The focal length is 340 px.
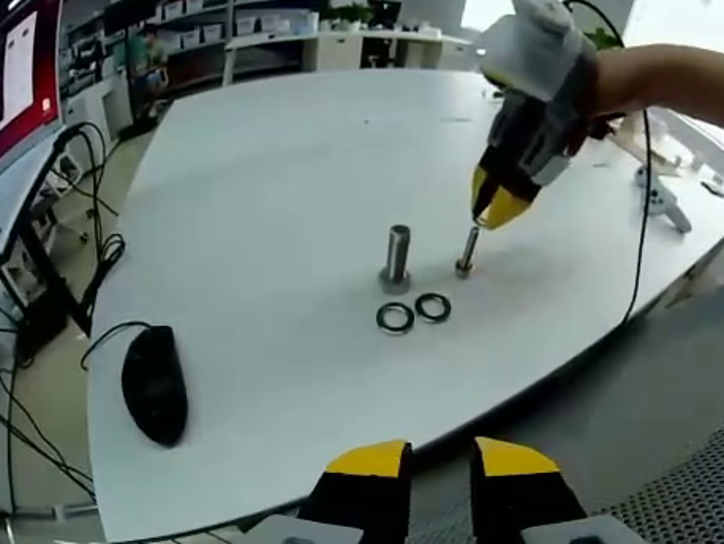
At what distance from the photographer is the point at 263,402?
25.2cm

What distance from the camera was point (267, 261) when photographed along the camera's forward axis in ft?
1.18

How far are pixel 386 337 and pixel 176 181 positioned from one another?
0.45 meters

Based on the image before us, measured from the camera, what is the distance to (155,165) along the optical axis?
539 millimetres

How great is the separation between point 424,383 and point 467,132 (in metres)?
0.57

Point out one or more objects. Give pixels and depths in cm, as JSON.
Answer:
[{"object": "thin threaded stud", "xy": [467, 252], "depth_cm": 33.5}, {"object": "black computer mouse", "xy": [154, 381], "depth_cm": 23.2}, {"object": "upright metal cylinder", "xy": [397, 256], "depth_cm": 30.4}]

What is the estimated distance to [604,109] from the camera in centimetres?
18.5

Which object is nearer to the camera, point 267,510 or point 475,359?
point 267,510

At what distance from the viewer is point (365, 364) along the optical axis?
276 mm

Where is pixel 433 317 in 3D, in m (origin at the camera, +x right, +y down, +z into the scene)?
(0.067, 0.042, 0.307)

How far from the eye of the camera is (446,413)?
245mm

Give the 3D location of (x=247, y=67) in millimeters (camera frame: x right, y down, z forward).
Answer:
(-1465, -2382, 3274)

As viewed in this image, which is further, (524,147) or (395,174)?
(395,174)

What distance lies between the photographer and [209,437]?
0.23 meters

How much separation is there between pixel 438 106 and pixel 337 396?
74.2cm

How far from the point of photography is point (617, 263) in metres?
0.38

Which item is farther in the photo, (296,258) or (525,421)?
(296,258)

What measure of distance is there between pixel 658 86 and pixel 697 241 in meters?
0.57
